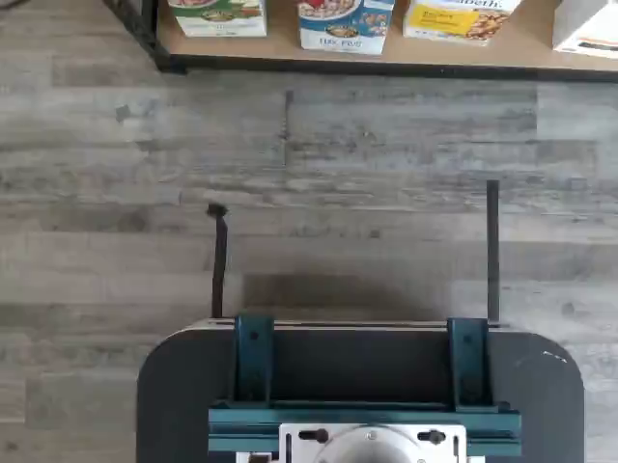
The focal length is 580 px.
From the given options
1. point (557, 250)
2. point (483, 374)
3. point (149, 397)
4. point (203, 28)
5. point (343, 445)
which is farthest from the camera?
point (557, 250)

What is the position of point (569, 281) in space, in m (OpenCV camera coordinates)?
(0.421, 0.065, 0.980)

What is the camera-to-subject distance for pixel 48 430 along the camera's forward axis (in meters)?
0.995

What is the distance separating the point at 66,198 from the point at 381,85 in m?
0.571

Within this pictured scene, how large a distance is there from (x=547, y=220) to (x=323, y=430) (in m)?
0.589

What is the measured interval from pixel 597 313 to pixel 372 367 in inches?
20.50

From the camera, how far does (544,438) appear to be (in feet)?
2.178

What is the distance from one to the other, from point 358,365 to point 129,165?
1.864 ft

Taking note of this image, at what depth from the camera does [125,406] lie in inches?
39.13

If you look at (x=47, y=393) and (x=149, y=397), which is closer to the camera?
(x=149, y=397)

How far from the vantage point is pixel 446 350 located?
25.71 inches

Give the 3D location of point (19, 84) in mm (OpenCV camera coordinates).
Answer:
(-509, -270, 1003)

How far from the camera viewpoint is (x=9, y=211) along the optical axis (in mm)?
1000

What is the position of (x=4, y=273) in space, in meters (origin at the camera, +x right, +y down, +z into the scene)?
(-0.533, 0.053, 0.999)

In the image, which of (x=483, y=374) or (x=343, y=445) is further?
(x=483, y=374)

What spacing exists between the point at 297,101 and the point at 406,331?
1.624 feet

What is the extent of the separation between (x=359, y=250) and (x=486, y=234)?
214 mm

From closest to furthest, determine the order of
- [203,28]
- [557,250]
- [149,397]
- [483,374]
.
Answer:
[483,374], [149,397], [203,28], [557,250]

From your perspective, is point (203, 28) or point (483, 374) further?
point (203, 28)

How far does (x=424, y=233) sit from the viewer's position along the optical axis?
3.224ft

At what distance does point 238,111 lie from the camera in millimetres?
993

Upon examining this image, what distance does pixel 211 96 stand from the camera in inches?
39.18

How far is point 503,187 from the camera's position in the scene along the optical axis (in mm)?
981
